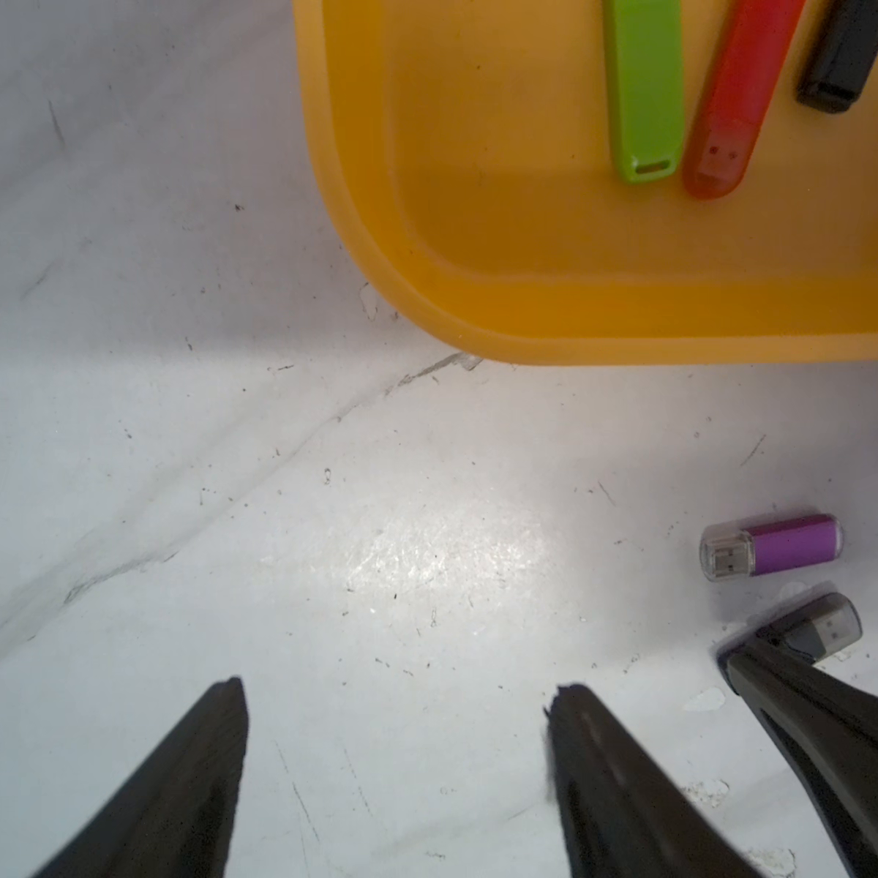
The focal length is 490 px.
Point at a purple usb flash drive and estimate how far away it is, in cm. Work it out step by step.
Pixel: (786, 546)
Opposite edges: (701, 561), (842, 534)
Span in pixels = sqrt((842 - 701)^2 + (561 - 534)^2) = 144 px
Real span: about 5.2 cm
Distance = focal length * real span / span in pixels = 490 * 5.2 / 144 = 17.7 cm
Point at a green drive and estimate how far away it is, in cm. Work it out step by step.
Pixel: (645, 92)
Opposite edges: (607, 92), (683, 89)
Span in pixels = sqrt((683 - 607)^2 + (92 - 89)^2) = 76 px
Real span: about 2.1 cm
Distance = focal length * real span / span in pixels = 490 * 2.1 / 76 = 13.5 cm
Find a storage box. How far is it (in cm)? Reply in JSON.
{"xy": [473, 227], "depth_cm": 16.0}
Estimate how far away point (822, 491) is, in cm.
18.7
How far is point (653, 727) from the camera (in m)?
0.21
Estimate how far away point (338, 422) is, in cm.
17.8
